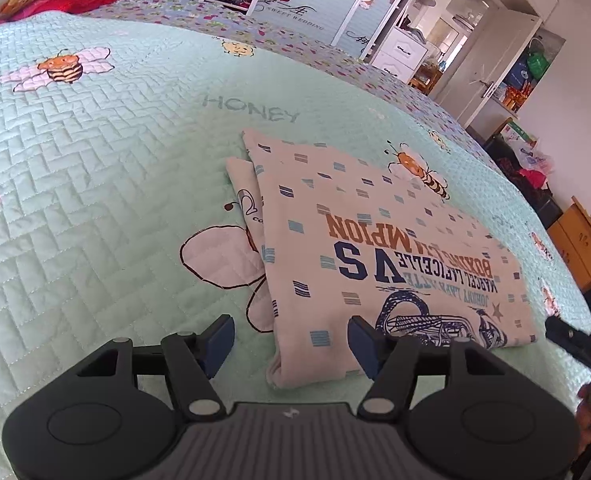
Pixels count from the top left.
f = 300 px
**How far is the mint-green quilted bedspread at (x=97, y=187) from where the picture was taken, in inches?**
6.8

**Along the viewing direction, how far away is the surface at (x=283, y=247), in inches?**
7.6

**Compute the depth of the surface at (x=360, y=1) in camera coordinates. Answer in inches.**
63.6

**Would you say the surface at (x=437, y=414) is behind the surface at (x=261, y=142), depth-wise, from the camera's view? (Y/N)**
N

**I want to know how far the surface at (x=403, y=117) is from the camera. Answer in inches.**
28.0

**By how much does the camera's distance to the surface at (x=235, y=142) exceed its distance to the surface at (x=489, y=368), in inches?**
8.2

